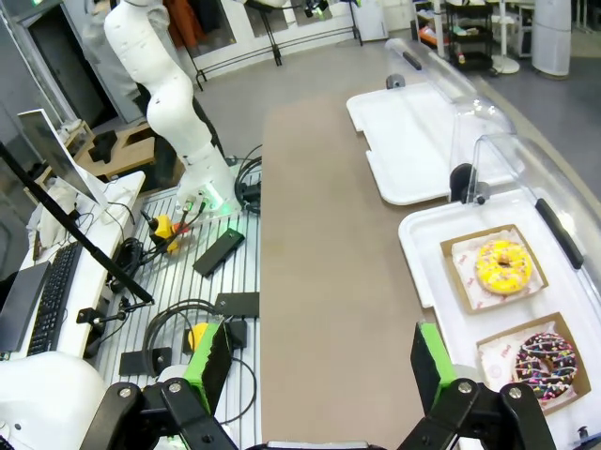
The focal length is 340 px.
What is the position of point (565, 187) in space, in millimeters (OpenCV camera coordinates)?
(329, -57, 329)

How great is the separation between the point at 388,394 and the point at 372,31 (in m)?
3.962

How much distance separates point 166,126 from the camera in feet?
2.502

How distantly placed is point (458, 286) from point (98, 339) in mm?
846

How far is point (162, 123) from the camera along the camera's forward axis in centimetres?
75.3

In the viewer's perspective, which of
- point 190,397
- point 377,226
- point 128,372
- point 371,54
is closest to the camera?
point 190,397

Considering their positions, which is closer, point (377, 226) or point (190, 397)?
point (190, 397)

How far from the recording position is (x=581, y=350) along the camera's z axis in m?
0.343

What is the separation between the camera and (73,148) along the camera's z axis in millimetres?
2729

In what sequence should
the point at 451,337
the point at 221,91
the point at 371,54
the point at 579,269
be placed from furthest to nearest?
the point at 221,91
the point at 371,54
the point at 451,337
the point at 579,269

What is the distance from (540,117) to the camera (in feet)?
6.565

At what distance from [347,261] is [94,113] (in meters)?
4.562

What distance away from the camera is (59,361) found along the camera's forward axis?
301 millimetres

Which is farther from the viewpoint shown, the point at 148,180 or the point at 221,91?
the point at 221,91

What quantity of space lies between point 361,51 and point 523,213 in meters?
3.429

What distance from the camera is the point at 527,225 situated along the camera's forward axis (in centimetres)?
50.2

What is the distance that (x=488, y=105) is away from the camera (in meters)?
0.479

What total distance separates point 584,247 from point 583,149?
7.384ft

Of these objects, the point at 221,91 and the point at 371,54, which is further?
the point at 221,91

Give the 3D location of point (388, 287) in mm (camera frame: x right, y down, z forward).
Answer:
(138, 87, 520)

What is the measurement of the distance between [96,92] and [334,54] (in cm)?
319.1

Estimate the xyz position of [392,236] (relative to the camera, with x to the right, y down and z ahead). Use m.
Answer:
(0.162, 0.007, 0.583)

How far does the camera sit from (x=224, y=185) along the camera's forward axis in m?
0.970
